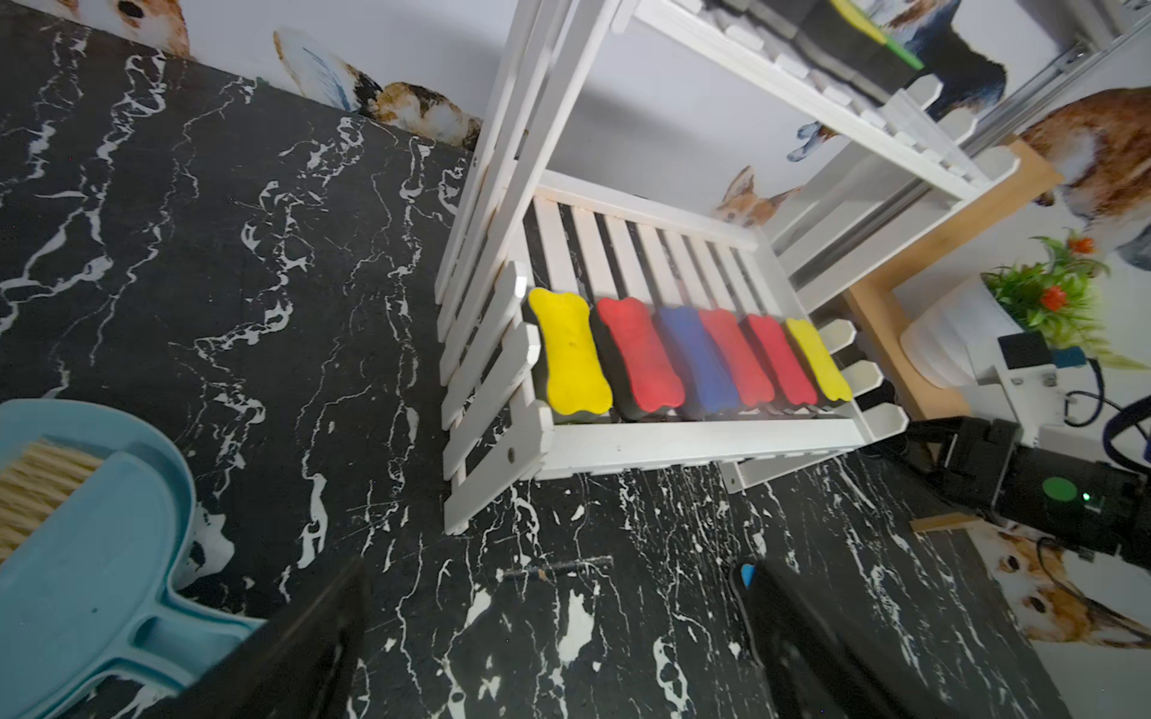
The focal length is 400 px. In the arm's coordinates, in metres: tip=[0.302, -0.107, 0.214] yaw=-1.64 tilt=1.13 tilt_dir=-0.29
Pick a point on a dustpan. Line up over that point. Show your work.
Dustpan: at (98, 618)
Going straight down, the gripper lands at: (418, 623)
Gap right in the image ~ -0.144 m
Gap up in the image ~ -0.002 m
Image right, in the arm's axes = (cos(yaw), sin(yaw)) = (cos(-1.64), sin(-1.64)) = (-0.069, -0.998)
Image up, in the arm's axes = (-sin(yaw), cos(yaw)) = (0.998, -0.069)
Move = gap right * image right + gap up * image up = -0.144 * (-0.069, -0.998) + (-0.002) * (0.998, -0.069) = (0.008, 0.144) m
New position = tip + move = (0.302, -0.107) + (0.008, 0.144) = (0.310, 0.037) m
Distance to move = sqrt(0.008**2 + 0.144**2) = 0.144 m
Lined up to begin with (within 0.02 m)? 0.144 >= 0.02, so no
